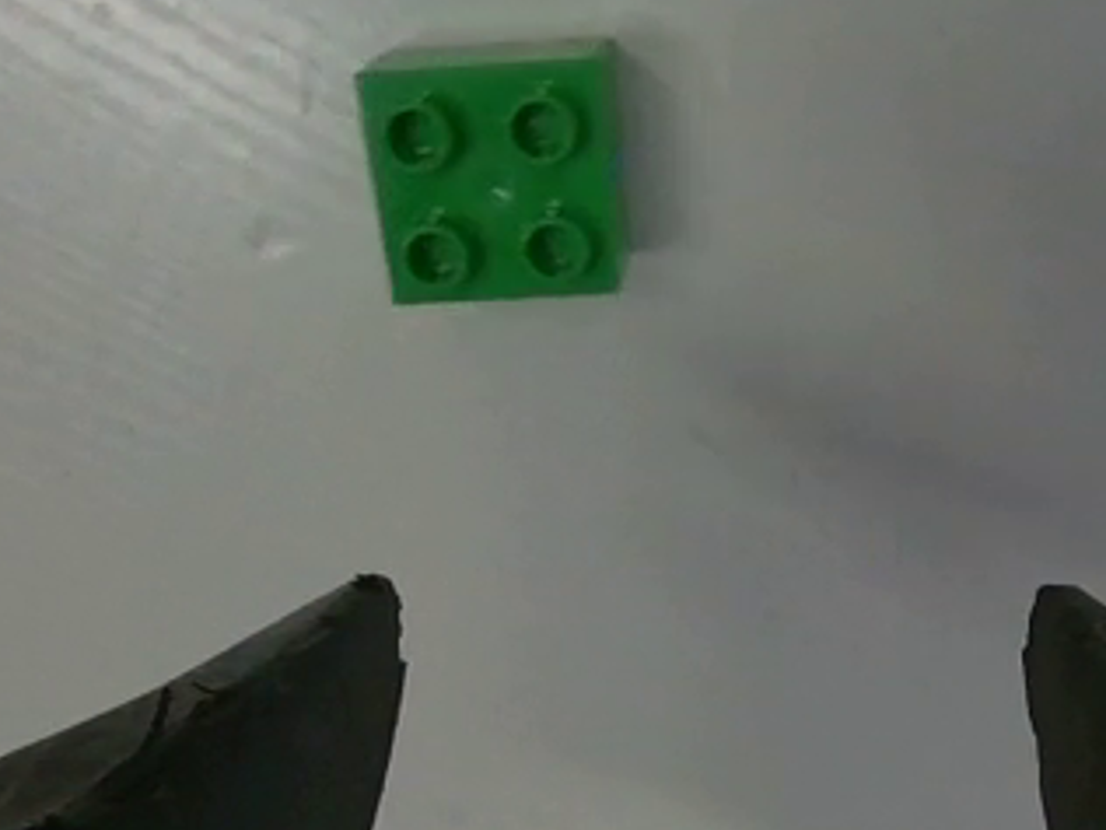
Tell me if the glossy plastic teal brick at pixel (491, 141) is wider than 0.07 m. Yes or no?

No.

